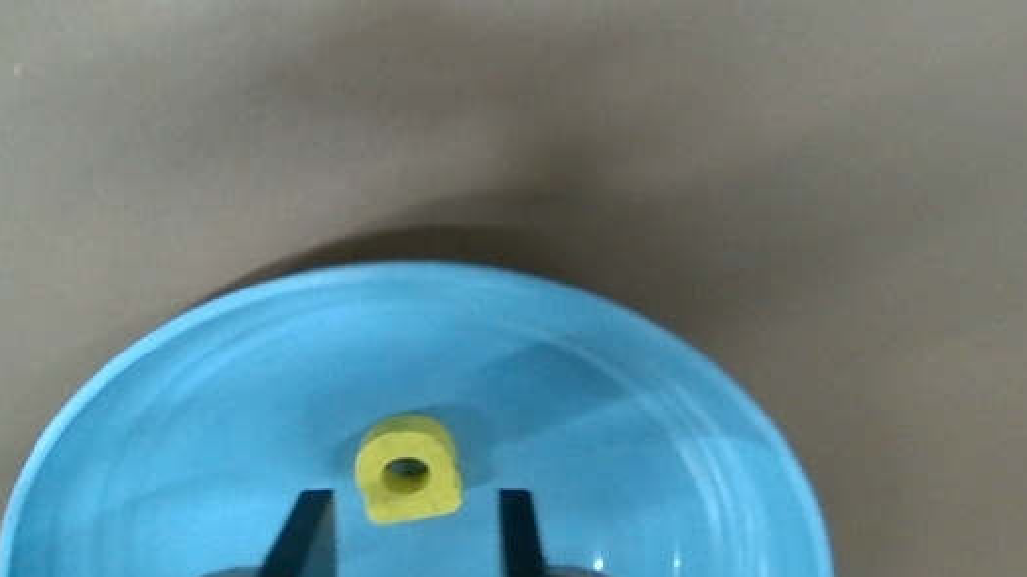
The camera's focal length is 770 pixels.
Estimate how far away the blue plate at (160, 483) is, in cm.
17.0
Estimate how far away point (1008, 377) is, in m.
0.192
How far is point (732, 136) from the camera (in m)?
0.171
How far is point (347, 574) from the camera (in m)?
0.197
